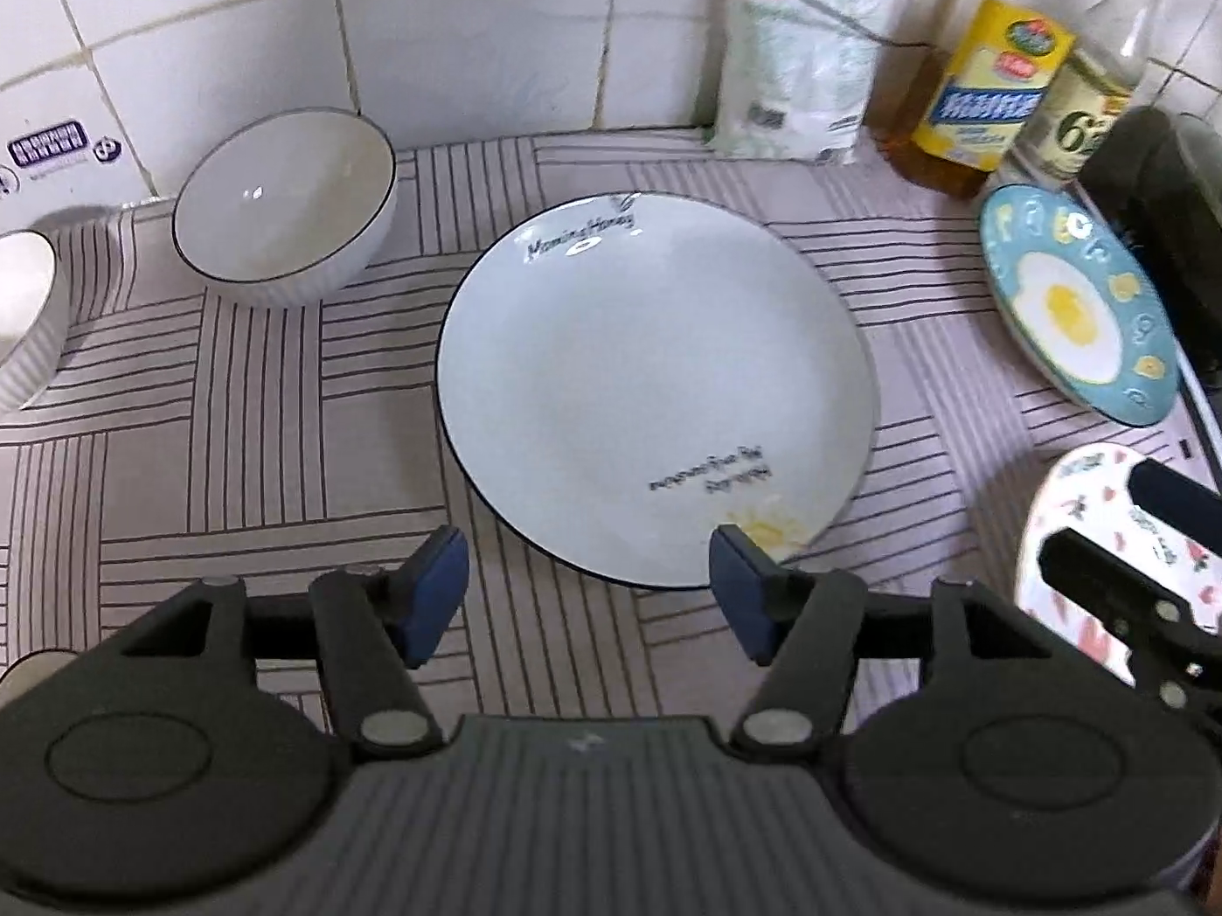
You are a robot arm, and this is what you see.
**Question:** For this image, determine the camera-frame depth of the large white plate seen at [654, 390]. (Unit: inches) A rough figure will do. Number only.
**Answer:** 12

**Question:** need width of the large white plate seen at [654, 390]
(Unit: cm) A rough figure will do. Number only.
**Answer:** 19

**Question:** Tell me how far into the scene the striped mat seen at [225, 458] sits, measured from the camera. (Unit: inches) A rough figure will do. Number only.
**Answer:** 11

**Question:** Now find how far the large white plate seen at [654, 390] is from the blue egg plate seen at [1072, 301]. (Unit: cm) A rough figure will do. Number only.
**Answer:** 33

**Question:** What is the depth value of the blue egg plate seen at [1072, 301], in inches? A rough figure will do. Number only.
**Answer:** 14

